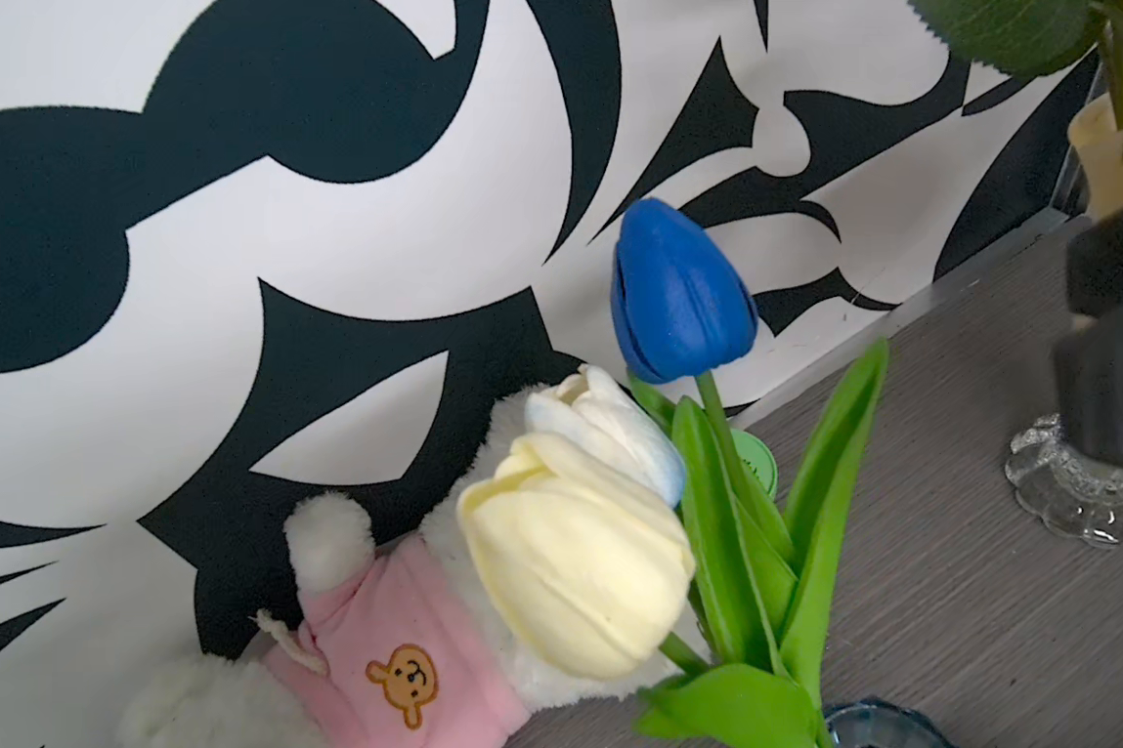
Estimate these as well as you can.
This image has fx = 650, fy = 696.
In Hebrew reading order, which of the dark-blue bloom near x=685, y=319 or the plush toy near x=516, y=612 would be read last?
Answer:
the plush toy
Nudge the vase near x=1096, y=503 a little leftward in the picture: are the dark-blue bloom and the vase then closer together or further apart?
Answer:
closer together
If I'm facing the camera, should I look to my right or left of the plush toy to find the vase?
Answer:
left
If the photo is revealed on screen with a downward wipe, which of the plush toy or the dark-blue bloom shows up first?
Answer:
the dark-blue bloom
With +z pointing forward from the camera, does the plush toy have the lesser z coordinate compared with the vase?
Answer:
yes
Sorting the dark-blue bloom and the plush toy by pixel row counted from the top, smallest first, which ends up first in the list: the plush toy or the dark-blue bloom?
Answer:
the dark-blue bloom
